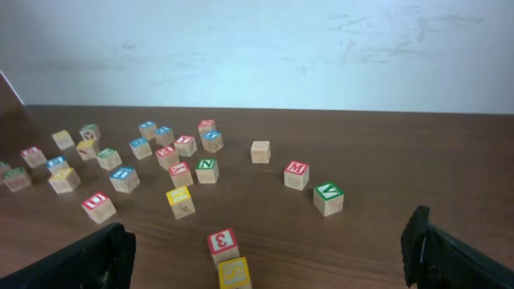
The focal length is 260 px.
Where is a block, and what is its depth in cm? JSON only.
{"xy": [297, 168], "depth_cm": 40.5}
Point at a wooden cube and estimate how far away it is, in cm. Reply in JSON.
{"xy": [179, 197], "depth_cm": 37.8}
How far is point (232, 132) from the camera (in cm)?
59.0
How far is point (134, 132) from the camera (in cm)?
63.7
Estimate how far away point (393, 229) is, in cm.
33.1
